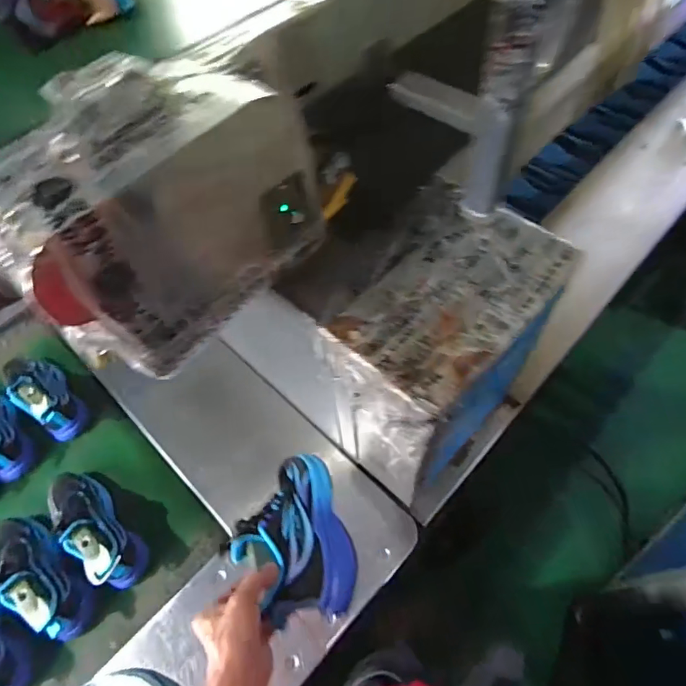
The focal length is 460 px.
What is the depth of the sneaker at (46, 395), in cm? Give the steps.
Edges: (8, 361), (87, 427)
Physical span parallel to the image plane ~ 21.1 cm
Apparent span = sqrt((87 - 8)**2 + (427 - 361)**2) = 103 px
Distance = focal length * physical span / apparent span = 460 * 21.1 / 103 = 94.2 cm
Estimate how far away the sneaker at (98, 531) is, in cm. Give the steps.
Edges: (56, 477), (132, 586)
Physical span parallel to the image plane ~ 23.1 cm
Apparent span = sqrt((132 - 56)**2 + (586 - 477)**2) = 133 px
Distance = focal length * physical span / apparent span = 460 * 23.1 / 133 = 79.9 cm
